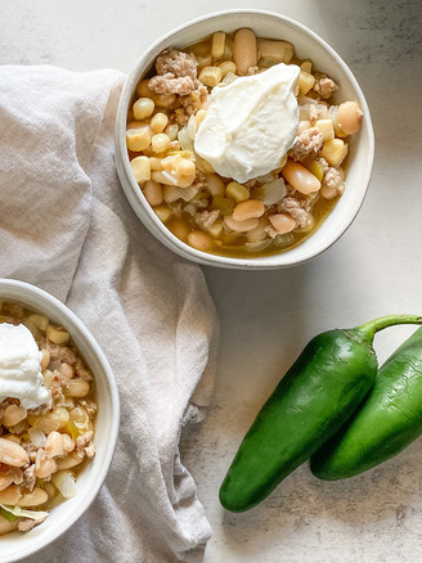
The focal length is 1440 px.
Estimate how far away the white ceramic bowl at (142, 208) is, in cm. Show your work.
Endpoints: (113, 142), (375, 142)
True span ~ 10.5 cm
Span in pixels = 375 - 113 = 262 px
Distance from the camera = focal length * true span / span in pixels = 1440 * 10.5 / 262 = 57.7 cm
